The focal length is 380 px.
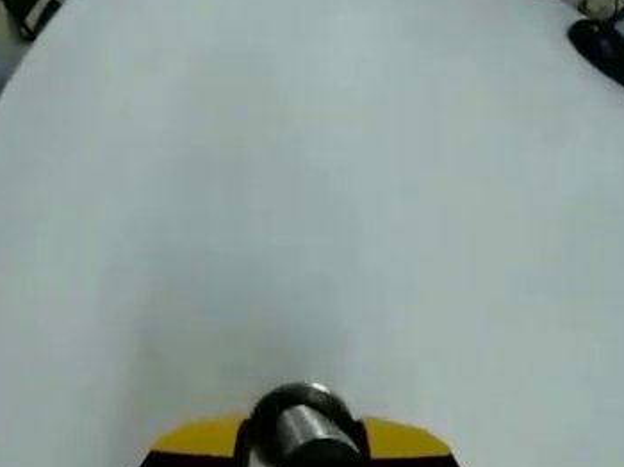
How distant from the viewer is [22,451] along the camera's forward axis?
10.8 cm

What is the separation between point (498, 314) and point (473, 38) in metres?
0.188

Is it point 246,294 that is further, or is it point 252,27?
point 252,27

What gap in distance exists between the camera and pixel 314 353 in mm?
142

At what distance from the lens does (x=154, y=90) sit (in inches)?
6.86

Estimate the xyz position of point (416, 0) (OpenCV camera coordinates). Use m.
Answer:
(0.077, -0.168, 0.228)

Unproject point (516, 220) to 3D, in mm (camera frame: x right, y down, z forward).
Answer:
(106, -8, 176)

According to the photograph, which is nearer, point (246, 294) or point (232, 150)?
point (246, 294)

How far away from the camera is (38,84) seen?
0.169 meters

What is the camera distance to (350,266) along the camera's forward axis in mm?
156

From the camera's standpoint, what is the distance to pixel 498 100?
20.4 cm

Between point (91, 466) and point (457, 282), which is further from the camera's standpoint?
point (457, 282)

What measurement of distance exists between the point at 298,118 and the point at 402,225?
71 millimetres

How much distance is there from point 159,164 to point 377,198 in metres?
0.100

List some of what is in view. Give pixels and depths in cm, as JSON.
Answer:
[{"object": "large steel bolt", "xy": [309, 439], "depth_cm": 7.6}]

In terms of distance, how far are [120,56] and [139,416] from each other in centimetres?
18.9

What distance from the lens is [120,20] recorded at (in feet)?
0.628

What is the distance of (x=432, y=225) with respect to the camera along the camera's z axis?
16.8 cm
